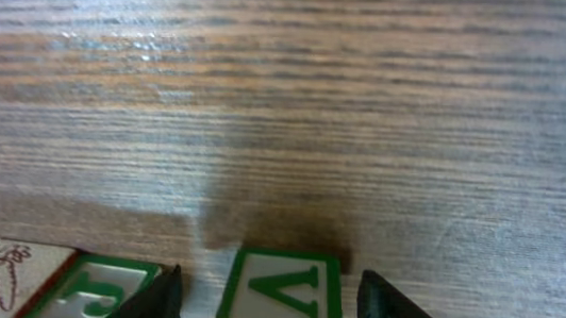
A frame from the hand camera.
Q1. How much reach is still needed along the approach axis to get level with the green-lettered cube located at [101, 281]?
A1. In the pointing direction, the distance still to close between the jaws and the green-lettered cube located at [101, 281] is 0.3 inches.

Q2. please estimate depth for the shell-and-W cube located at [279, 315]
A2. The shell-and-W cube located at [279, 315] is at a depth of 3.2 inches.

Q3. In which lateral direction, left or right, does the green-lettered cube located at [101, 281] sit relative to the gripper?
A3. Relative to the end effector, the green-lettered cube located at [101, 281] falls on the left.

